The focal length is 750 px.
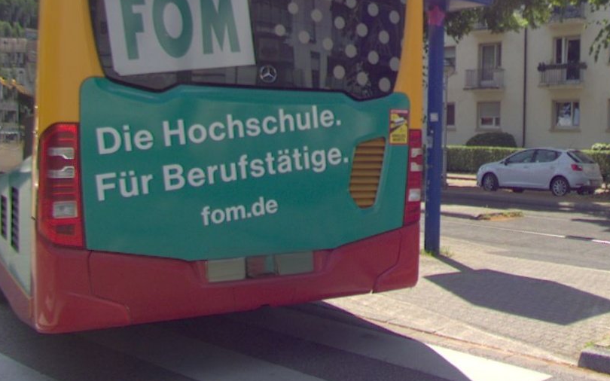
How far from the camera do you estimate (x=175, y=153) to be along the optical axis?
452 centimetres

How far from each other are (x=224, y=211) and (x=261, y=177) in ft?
0.98

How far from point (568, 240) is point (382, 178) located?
7.28 m

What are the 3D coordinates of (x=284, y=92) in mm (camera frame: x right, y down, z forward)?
(-122, -594, 4785)

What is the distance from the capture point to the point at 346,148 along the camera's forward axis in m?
5.01

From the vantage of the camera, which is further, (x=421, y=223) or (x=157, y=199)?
(x=421, y=223)

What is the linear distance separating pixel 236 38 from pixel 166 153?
782 millimetres

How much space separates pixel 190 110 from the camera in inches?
178

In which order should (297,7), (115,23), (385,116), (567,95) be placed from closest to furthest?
1. (115,23)
2. (297,7)
3. (385,116)
4. (567,95)

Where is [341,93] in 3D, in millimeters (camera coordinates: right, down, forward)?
(240, -620, 4978)

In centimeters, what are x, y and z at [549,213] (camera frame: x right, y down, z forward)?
(531, 53, 1591)

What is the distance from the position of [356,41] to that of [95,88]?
164cm

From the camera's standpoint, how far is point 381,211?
516cm

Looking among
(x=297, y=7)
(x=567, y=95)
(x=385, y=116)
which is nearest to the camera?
(x=297, y=7)

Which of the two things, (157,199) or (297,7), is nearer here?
(157,199)

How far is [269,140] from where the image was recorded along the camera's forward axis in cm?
477

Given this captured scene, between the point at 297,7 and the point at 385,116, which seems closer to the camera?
the point at 297,7

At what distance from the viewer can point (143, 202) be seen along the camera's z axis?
4488 mm

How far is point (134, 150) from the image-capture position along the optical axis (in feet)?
14.5

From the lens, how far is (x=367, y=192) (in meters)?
5.12

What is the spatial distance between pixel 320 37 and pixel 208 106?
827mm

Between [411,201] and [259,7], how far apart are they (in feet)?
5.55

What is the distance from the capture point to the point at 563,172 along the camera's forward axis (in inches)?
799
